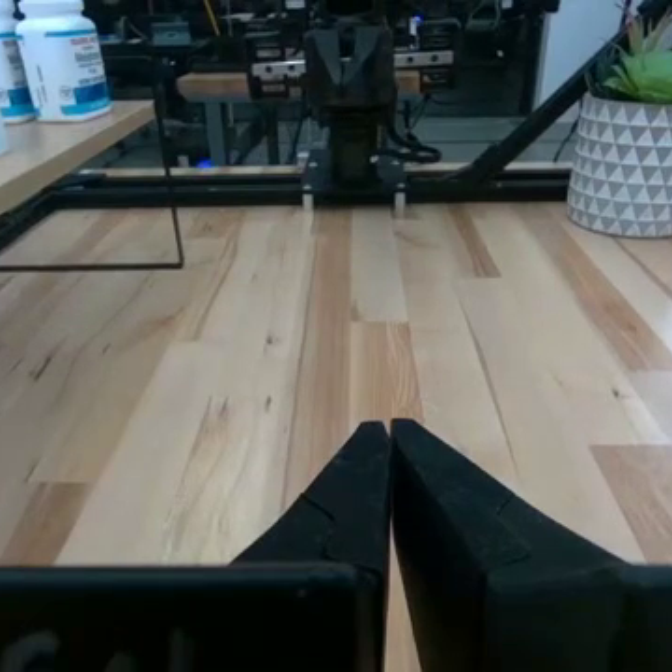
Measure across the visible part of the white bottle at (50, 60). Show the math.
True size: about 4.9 cm
Edge pixels: (24, 66), (99, 50)
Apparent size = sqrt((99 - 24)^2 + (66 - 50)^2) = 77 px
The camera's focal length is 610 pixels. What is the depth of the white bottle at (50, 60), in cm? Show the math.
Depth = focal length * true size / apparent size = 610 * 4.9 / 77 = 38.8 cm
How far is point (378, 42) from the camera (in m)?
0.487
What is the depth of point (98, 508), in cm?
30.0
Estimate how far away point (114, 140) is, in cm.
41.1
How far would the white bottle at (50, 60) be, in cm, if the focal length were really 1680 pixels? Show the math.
Depth = focal length * true size / apparent size = 1680 * 4.9 / 77 = 106.9 cm
